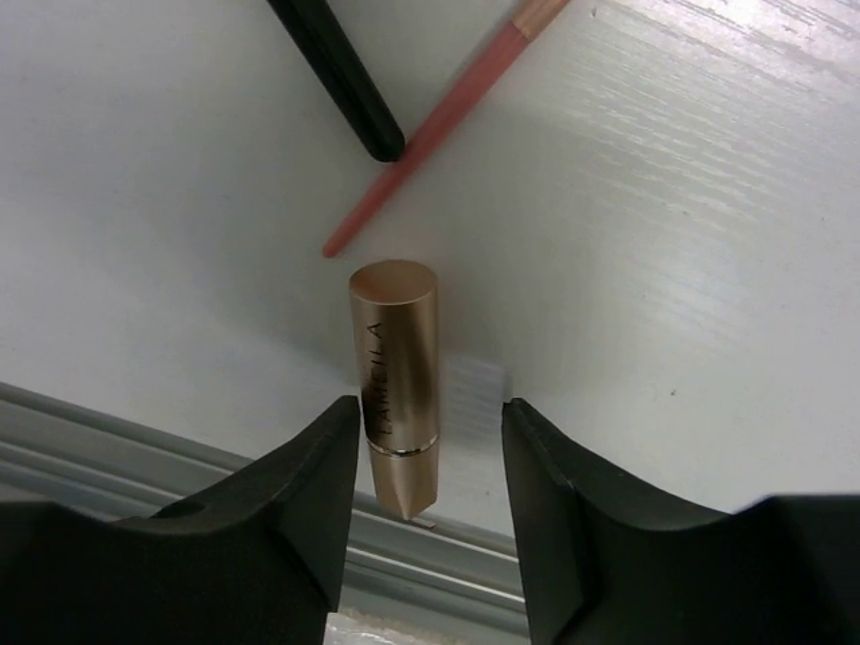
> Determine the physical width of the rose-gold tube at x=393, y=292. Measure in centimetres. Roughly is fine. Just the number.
2
